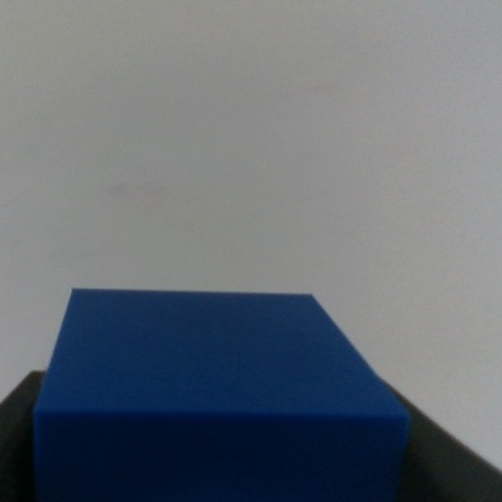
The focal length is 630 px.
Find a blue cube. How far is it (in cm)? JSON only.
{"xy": [215, 399], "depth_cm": 10.5}
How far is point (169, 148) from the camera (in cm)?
33.1
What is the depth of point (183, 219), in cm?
33.1
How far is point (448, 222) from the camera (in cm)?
32.3
